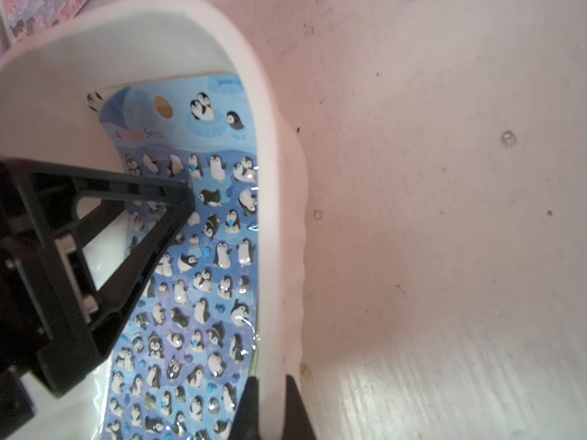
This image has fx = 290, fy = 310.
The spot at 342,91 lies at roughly 14.4 centimeters from the camera.
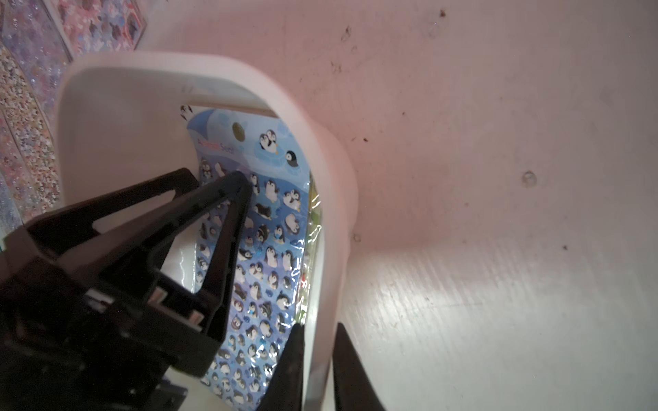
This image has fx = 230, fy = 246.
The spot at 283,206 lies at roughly 13.2 centimeters from the camera.
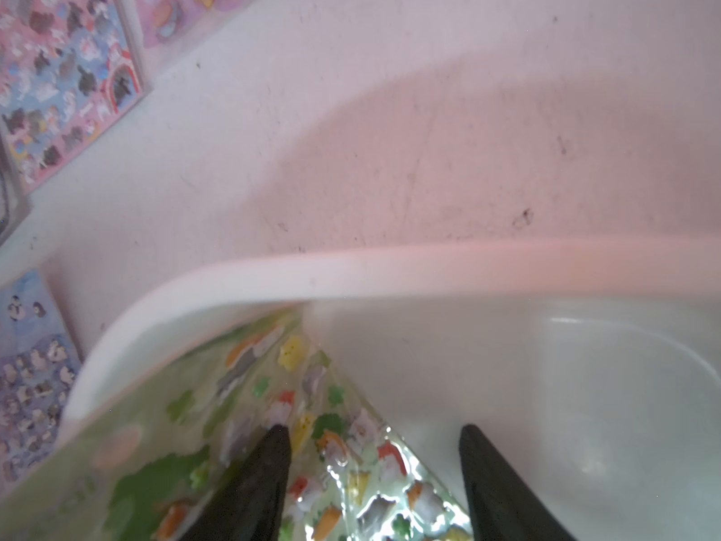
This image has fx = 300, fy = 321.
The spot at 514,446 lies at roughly 9.6 centimeters from the camera.
